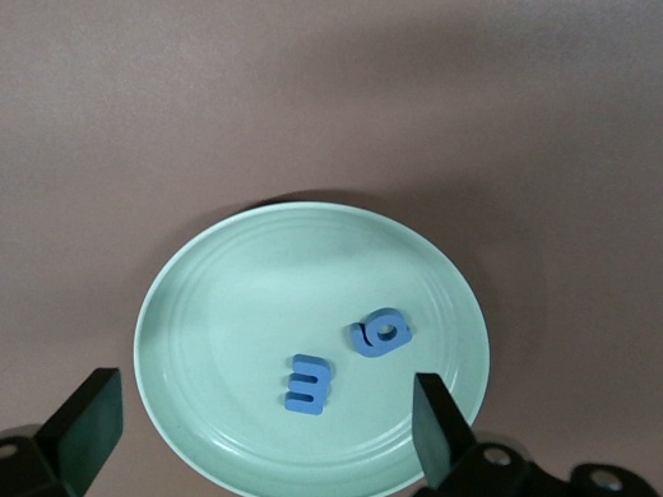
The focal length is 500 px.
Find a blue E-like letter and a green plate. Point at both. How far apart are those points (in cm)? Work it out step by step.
Blue E-like letter: pixel (310, 382), depth ≈ 29.9 cm
Green plate: pixel (207, 307), depth ≈ 29.4 cm
Offset in the image plane ≈ 7.7 cm
Depth offset = 29.9 - 29.4 = 0.5 cm
Straight-line distance = sqrt(offset in the image plane^2 + depth offset^2) = sqrt(7.7^2 + 0.5^2) = 7.7 cm
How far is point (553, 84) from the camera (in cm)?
25.6
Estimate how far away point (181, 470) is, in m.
0.334
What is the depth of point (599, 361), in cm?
30.0
